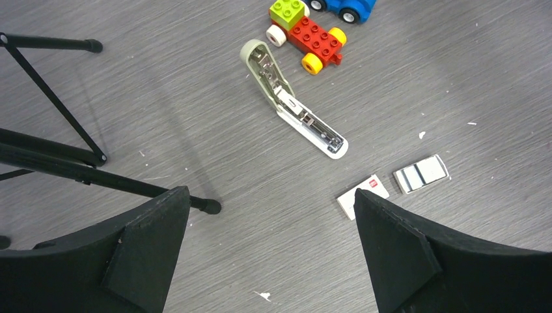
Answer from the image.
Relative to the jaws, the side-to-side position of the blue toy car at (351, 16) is 106 mm right.
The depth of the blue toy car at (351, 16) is 374 mm.
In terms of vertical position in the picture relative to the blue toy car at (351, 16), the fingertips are further down.
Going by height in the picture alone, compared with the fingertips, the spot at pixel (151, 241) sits lower.
